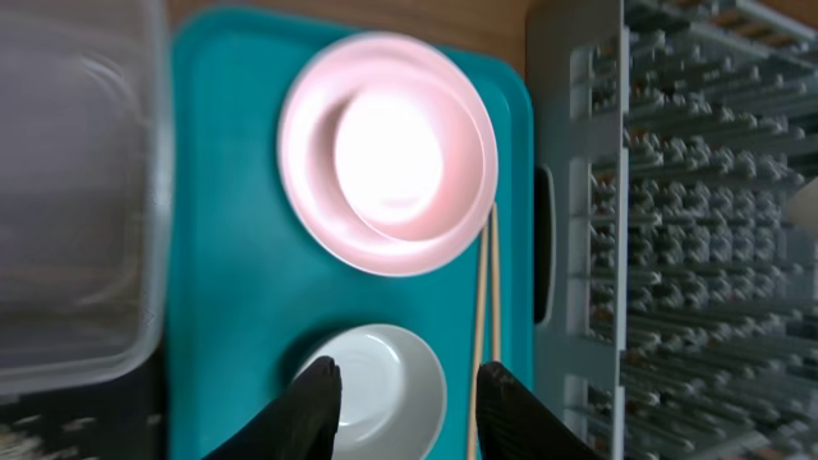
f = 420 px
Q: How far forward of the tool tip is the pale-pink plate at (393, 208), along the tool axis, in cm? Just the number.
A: 23.9
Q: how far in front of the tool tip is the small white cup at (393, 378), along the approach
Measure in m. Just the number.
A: 0.181
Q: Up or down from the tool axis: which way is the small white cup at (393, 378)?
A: down
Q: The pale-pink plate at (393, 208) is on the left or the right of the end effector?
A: left
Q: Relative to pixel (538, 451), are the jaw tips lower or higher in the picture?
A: higher
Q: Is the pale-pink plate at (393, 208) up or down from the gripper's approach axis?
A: down
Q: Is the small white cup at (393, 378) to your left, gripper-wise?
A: yep
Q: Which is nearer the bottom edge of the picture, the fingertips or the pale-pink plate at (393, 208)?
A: the fingertips
